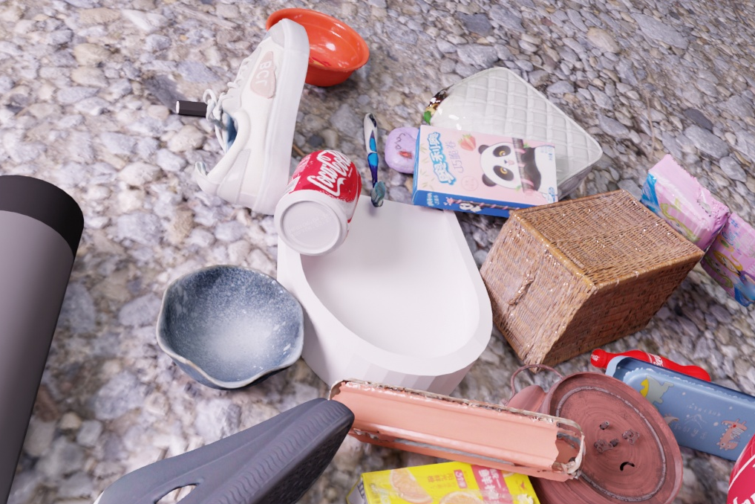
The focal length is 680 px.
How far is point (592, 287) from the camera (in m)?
0.62
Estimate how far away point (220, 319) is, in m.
0.49
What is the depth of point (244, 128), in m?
0.63
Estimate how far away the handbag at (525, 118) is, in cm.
83.9
